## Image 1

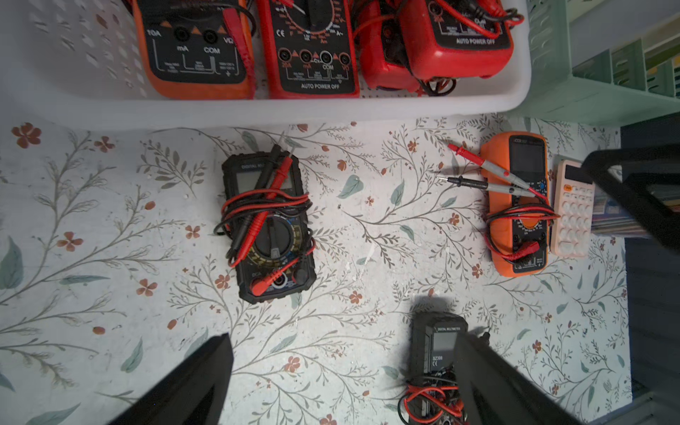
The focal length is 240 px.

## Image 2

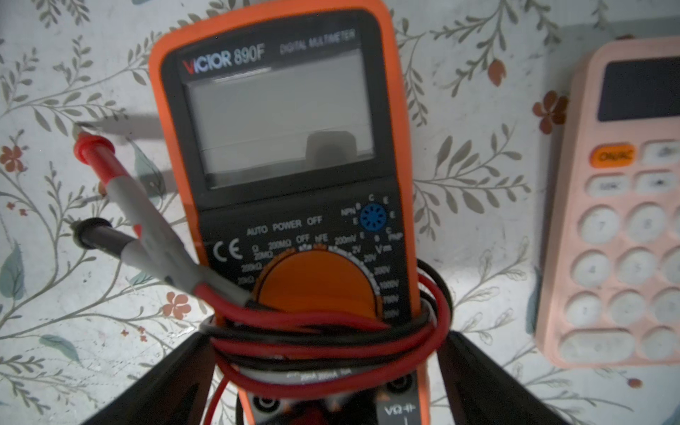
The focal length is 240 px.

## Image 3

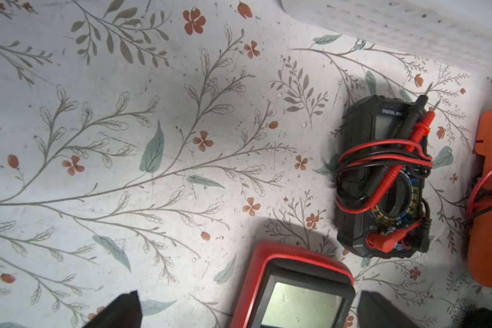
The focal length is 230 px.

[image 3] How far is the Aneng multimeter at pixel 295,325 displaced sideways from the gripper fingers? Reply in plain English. It comes to 38 millimetres right.
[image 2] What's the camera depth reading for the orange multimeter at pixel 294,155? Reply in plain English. Somewhere near 77 millimetres.
